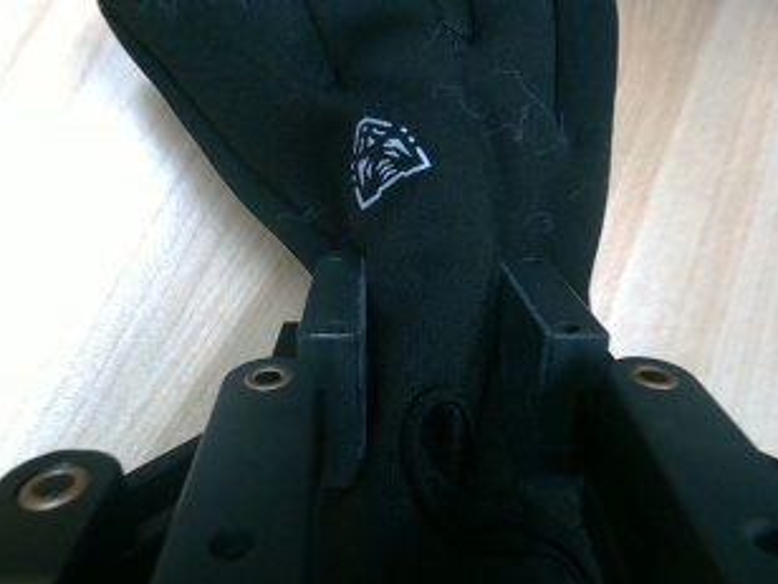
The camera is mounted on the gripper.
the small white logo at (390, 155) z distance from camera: 4 inches.
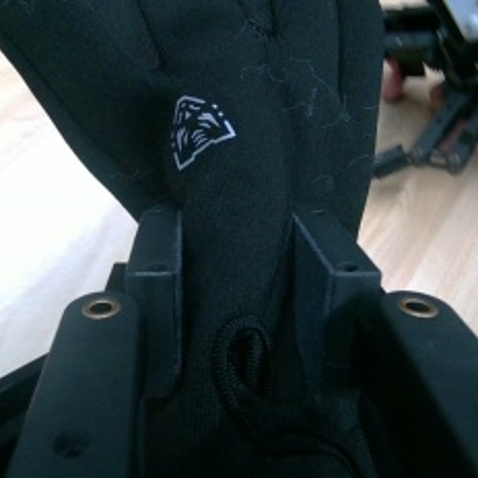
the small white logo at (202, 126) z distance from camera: 4 inches.
